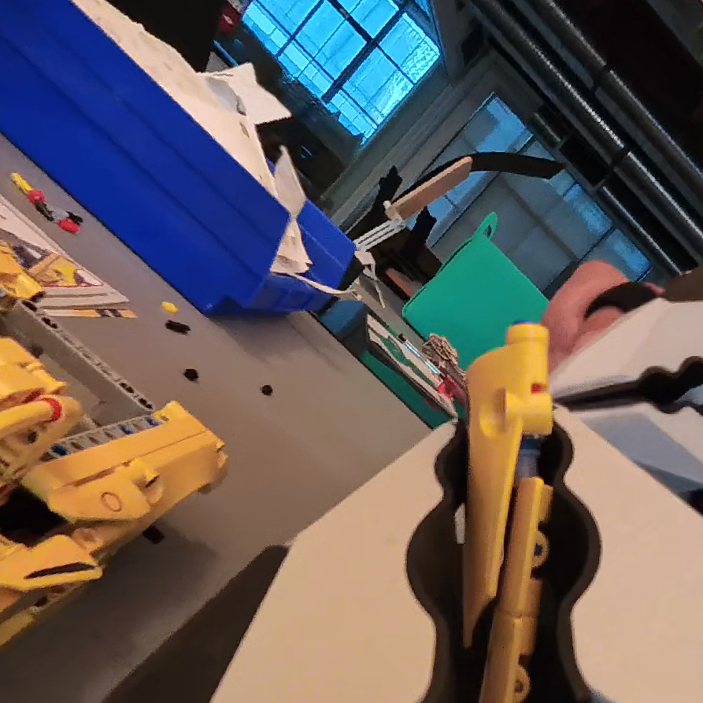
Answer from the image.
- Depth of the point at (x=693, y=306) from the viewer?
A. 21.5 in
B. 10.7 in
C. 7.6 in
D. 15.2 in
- C.
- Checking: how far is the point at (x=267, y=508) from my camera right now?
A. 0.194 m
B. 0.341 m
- B.
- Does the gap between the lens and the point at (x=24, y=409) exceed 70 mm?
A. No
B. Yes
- B.
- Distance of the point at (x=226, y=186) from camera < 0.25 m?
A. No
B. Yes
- A.
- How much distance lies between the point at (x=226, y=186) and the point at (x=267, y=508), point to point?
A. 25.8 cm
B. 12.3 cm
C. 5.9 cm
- A.
